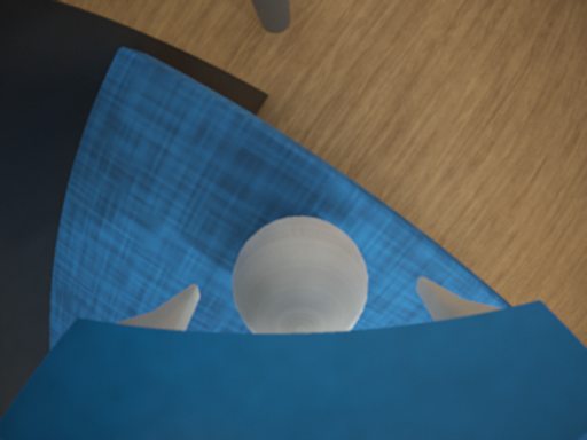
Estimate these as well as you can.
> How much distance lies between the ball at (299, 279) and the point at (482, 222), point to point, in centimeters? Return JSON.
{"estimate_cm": 113.6}
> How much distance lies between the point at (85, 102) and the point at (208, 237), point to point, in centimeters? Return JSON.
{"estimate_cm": 9.6}
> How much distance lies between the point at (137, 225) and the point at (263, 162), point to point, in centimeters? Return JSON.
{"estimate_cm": 7.8}
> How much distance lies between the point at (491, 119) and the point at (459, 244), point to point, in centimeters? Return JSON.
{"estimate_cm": 48.6}
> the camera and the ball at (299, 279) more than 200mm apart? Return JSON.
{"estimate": false}
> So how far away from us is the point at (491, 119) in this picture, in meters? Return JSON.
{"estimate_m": 0.823}
